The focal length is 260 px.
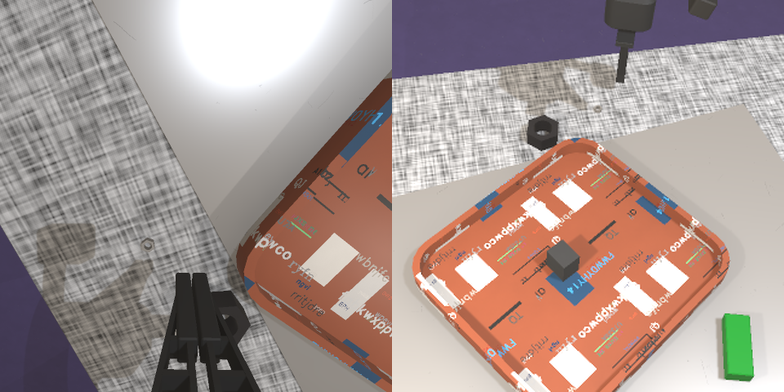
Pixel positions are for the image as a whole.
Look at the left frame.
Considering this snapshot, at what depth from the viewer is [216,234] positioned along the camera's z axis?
0.21 meters

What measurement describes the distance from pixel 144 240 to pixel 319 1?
0.656 feet

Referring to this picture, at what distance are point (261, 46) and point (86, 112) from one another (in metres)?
0.13

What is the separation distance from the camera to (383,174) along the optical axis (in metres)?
0.21

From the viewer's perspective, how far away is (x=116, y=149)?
188mm

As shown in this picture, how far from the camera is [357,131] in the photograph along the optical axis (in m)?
0.18

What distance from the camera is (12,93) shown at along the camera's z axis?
0.17 meters

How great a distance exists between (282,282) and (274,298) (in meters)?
0.01

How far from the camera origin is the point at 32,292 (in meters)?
1.15

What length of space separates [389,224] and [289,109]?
0.12 metres

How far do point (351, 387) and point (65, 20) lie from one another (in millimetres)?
398

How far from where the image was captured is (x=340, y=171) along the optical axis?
20.7 cm

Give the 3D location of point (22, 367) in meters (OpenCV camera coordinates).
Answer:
(-0.886, 0.879, 1.261)

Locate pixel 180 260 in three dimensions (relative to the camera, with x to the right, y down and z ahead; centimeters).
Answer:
(-1.4, 5.4, 21.9)

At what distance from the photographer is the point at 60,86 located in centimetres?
17.2

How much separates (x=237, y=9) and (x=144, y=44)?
0.205ft

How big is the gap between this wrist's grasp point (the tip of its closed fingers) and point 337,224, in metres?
0.15

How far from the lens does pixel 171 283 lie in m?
0.22

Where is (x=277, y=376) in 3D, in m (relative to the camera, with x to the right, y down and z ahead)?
(0.077, 0.176, 0.265)
